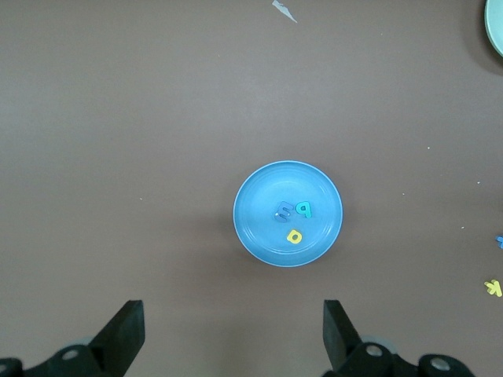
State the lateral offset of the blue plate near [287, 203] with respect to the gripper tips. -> 0.071 meters right, more or less.
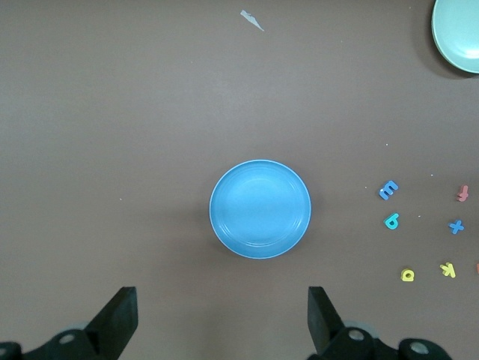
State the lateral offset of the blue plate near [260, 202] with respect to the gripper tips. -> 0.046 meters right, more or less.
